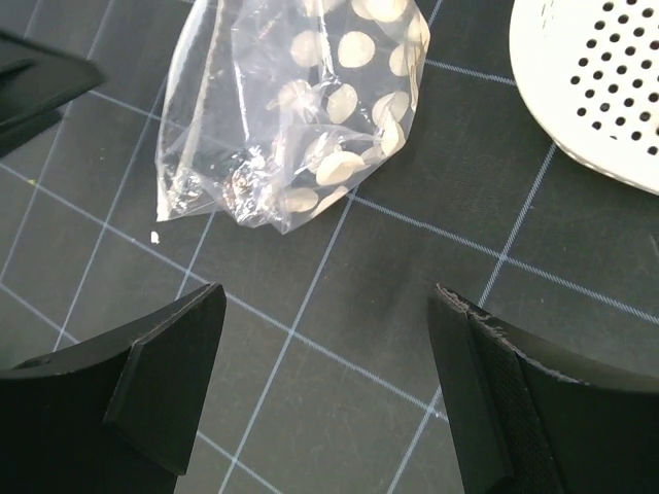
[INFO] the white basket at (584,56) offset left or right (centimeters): 15.7 right
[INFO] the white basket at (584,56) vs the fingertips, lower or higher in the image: higher
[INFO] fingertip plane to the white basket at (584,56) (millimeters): 164
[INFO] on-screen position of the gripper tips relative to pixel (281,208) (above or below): below
